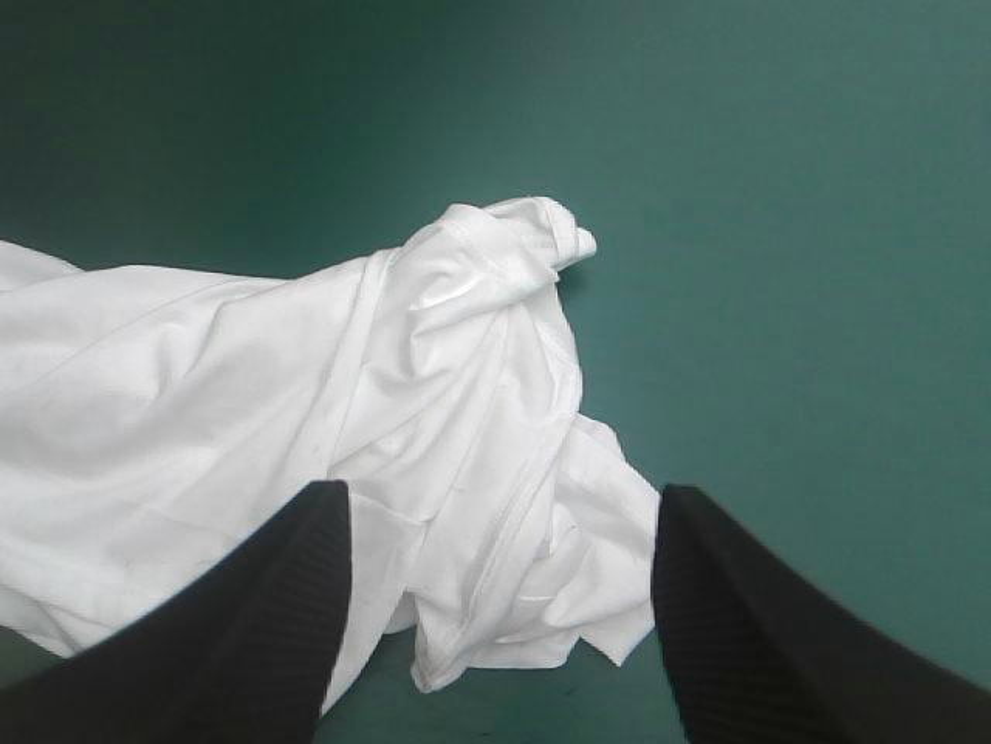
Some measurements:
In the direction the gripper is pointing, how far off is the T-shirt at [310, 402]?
The T-shirt at [310, 402]: 0.239 m.

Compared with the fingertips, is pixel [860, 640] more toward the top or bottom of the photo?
Pixel [860, 640] is closer to the bottom edge than the fingertips.

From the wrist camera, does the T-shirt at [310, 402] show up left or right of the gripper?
left

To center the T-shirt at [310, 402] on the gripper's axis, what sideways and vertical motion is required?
It's 0.093 m to the left and 0.092 m down.

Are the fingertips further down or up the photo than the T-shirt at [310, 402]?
In the photo, the fingertips appear further down.

